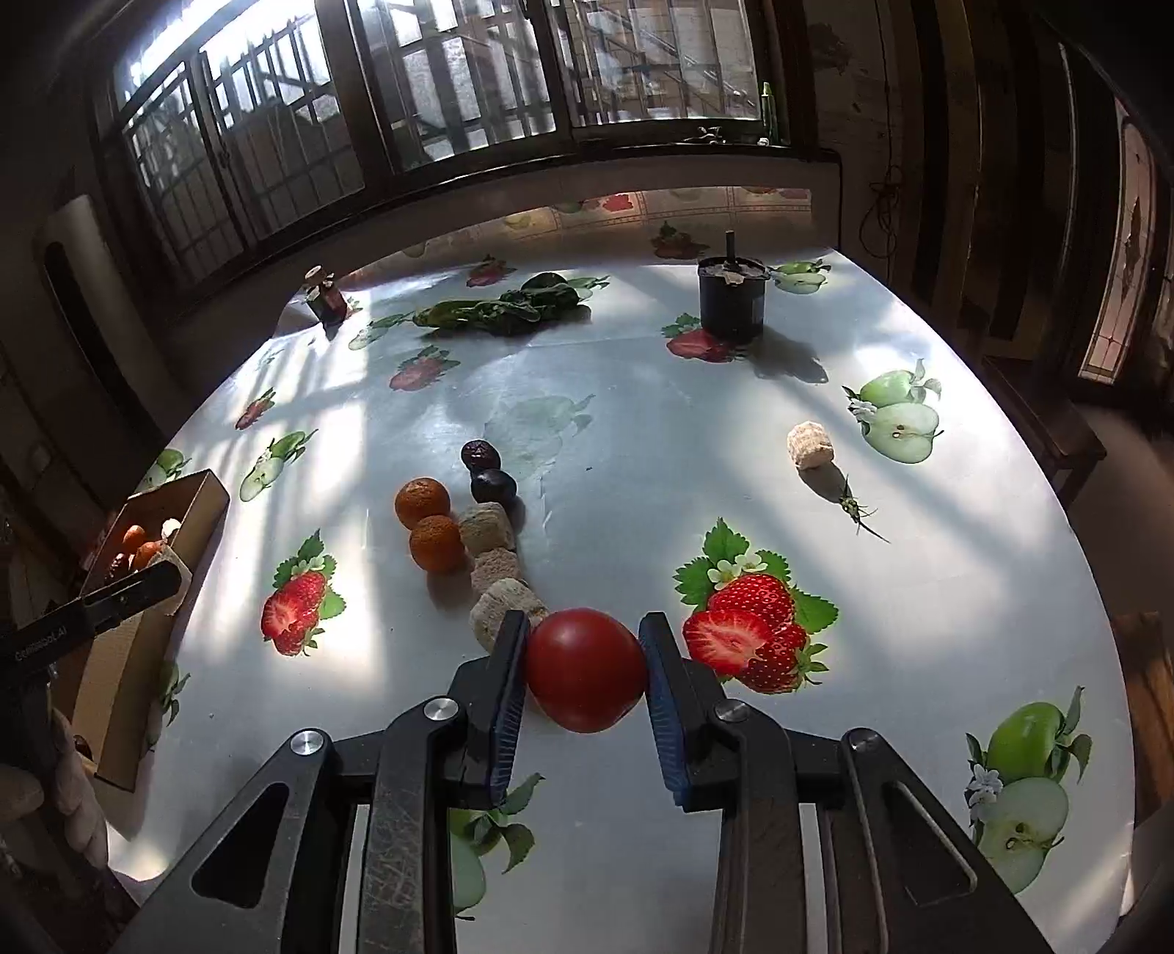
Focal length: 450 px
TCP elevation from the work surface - 68 mm
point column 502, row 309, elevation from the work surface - 24 mm
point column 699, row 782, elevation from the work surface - 111 mm
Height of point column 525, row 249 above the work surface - 17 mm
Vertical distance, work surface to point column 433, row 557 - 16 mm
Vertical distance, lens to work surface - 188 mm
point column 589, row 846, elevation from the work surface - 0 mm
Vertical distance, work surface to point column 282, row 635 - 0 mm
